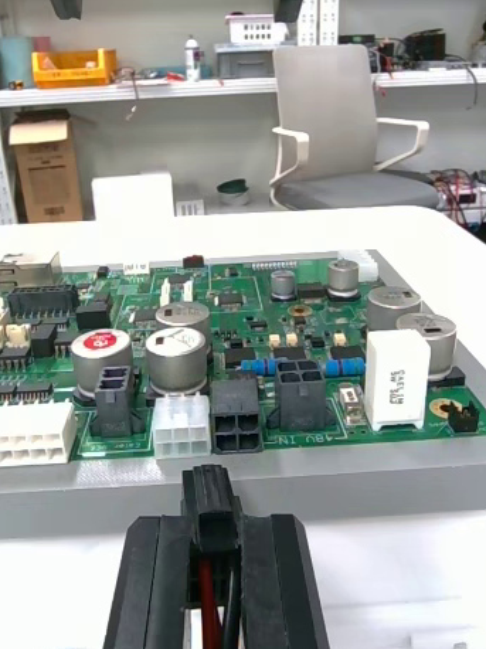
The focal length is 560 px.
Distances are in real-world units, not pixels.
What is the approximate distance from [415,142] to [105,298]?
2.097m

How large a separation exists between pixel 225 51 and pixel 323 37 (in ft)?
1.392

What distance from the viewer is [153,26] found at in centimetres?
260.3

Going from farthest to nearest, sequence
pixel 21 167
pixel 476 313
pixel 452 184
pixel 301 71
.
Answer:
pixel 452 184 → pixel 21 167 → pixel 301 71 → pixel 476 313

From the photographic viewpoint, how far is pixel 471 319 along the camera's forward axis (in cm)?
53.8

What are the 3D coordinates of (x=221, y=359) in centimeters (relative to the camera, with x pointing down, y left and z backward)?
(1.2, 0.7, -19.5)

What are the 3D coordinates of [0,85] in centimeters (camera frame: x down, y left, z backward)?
(-105.4, 106.7, -233.7)

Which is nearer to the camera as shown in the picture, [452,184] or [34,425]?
[34,425]

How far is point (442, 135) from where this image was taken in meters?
2.881

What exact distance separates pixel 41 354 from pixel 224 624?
0.409 ft

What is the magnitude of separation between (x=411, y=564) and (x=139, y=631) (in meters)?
0.098

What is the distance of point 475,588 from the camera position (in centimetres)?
16.5

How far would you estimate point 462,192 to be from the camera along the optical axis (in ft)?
8.782

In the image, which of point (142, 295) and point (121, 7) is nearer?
point (142, 295)

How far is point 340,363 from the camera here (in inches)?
7.13

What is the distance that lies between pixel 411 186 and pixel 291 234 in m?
1.384

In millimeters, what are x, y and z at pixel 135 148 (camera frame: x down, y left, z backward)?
(-886, 539, -2710)

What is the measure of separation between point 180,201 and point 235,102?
57.5cm

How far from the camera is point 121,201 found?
2.472 m

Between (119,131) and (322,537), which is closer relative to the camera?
(322,537)

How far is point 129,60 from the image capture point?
2656mm

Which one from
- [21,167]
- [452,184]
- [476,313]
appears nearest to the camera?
[476,313]

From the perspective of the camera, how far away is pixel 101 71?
224.5cm
